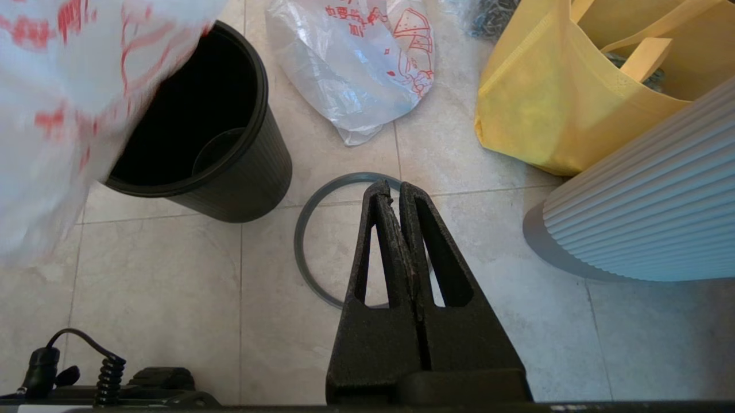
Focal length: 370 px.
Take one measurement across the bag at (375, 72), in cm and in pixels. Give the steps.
Physical size ~ 26.8 cm
Endpoints: (285, 72), (433, 72)
Apparent size = 433 - 285 = 148 px
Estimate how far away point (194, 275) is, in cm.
63.6
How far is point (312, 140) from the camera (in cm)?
68.9
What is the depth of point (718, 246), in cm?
35.1
